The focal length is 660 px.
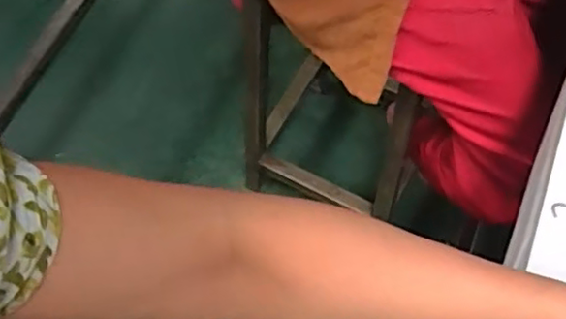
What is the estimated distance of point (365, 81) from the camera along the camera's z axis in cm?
76.8

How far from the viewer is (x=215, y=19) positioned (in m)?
1.64

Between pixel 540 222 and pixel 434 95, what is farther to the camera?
pixel 434 95

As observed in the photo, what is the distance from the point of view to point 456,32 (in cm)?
70.8

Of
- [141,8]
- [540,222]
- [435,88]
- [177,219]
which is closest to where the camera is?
[177,219]

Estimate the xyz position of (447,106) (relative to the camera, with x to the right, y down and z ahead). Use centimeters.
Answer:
(18.9, -6.1, 75.2)

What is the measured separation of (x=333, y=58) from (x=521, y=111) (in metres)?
0.23

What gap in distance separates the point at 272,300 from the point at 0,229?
15.1 centimetres

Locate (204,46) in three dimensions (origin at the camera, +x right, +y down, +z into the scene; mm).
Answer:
(-187, -275, 1665)

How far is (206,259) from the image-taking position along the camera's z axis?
1.014 feet

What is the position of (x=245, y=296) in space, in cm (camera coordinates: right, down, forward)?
(-1.9, 7.0, 33.5)

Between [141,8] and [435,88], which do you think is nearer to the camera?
[435,88]

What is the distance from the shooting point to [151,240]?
0.955 ft

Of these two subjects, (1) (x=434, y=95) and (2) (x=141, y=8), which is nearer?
(1) (x=434, y=95)

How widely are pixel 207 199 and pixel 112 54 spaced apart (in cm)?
147.6

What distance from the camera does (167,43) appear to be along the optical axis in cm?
169.6

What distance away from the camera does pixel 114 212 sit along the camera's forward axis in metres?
0.29

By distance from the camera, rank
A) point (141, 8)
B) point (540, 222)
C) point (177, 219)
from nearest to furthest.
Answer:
point (177, 219), point (540, 222), point (141, 8)

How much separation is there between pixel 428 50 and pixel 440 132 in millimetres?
316

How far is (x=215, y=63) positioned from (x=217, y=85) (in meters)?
0.05

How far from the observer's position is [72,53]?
5.680 ft

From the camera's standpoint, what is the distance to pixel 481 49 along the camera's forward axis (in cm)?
70.6
